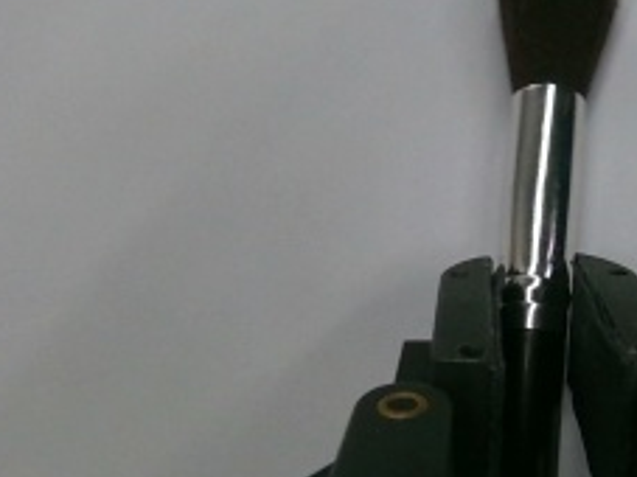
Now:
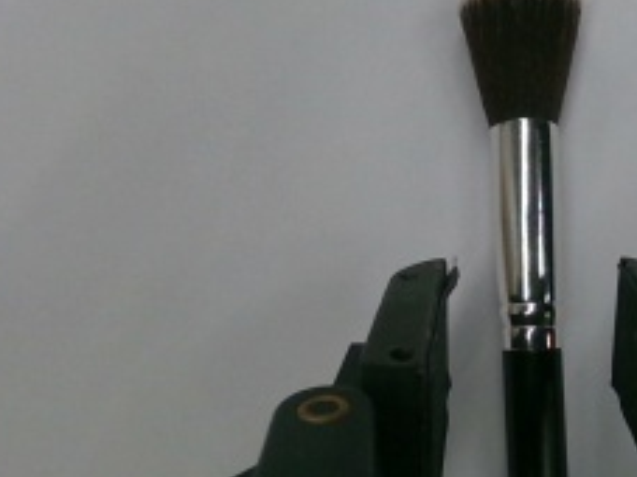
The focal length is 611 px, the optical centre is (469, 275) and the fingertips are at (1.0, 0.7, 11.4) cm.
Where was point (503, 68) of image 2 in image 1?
[534, 24]
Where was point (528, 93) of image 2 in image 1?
[557, 55]
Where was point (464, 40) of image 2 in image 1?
[498, 18]
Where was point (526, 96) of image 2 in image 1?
[554, 57]
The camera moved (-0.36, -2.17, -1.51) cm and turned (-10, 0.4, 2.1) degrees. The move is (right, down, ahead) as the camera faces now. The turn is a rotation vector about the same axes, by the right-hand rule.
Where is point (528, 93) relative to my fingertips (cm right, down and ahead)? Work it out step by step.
In image 1: (557, 55)
Lens distortion: small
Corrected for the turn = (557, 55) rotated by (10, -0.4, -2.1) degrees = (549, -78)
Disparity in y = -78 - 93 = -171 px
Pixels from centre = -78 - 275 = -353 px
Depth = (focal length * move down - pixels from centre * move ahead) / disparity = (611 * (-2.17) - (-353) * (-1.51)) / (-171) = (-1325.87 - 533.03) / (-171) = -1858.9 / (-171) = 10.9 cm
Right of the camera = (x - centre x) * depth / focal length = (528 - 469) * 10.9 / 611 = 1.1 cm
Down from the camera = (y - centre y) * depth / focal length = (93 - 275) * 10.9 / 611 = -3.2 cm
Offset = (right, down, depth) - fingertips = (1.1, -3.2, 10.9) - (1.0, 0.7, 11.4) = (0.1, -3.9, -0.5) cm
Would closing now pinch that exact spot? no
